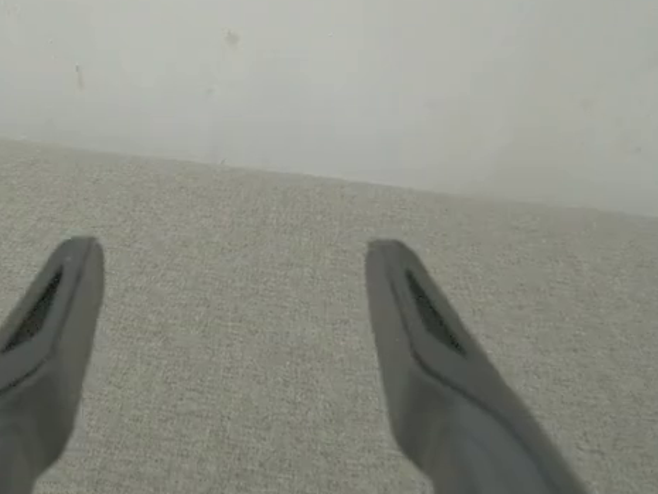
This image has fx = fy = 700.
The image puts the surface at (364, 190) at a depth of 17.9 in.
A string stretched from the surface at (565, 162) to the surface at (497, 334) would measure 10.7 in.
The surface at (603, 453) lies at roughly 11.6 in from the camera.
Seen from the camera, the surface at (497, 334) lies at a depth of 13.4 in.
Measured point to point, the surface at (364, 190) and the surface at (603, 453) are 8.4 in apart.
From where the picture was taken, the surface at (553, 292) is about 14.9 in away.
The distance from the camera to the surface at (24, 384) is 3.0 in.
From where the picture was taken, the surface at (565, 162) is about 22.3 in away.
